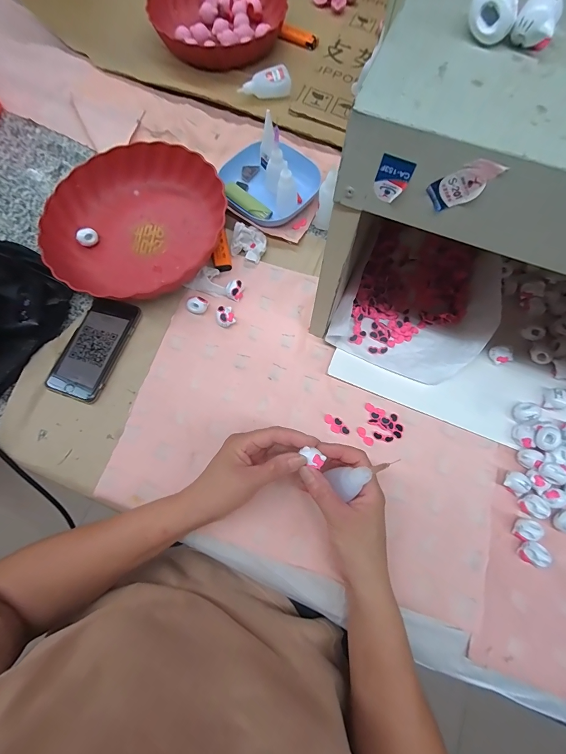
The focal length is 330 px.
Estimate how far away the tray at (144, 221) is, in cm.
44.7
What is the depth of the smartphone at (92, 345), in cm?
42.1
